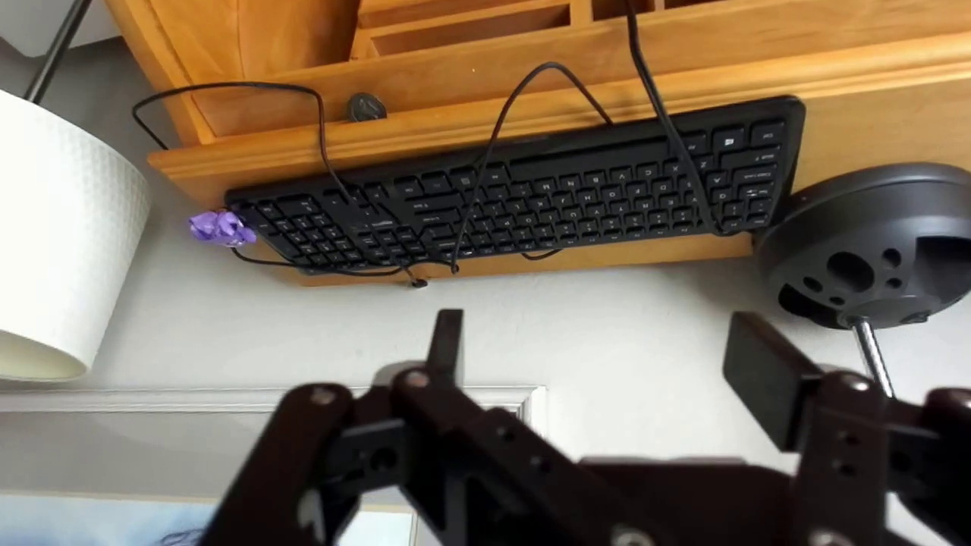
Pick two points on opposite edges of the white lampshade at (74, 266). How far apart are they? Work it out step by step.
Real size ≈ 27.4 cm
Edges: (74, 126), (74, 378)
Size in pixels = 378 - 126 = 252 px
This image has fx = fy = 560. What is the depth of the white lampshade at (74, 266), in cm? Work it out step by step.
Depth = focal length * real size / size in pixels = 560 * 27.4 / 252 = 60.9 cm
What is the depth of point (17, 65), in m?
1.001
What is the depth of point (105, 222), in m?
0.604
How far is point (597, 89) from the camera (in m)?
0.389
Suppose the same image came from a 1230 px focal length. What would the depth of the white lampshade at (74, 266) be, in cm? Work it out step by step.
Depth = focal length * real size / size in pixels = 1230 * 27.4 / 252 = 133.7 cm
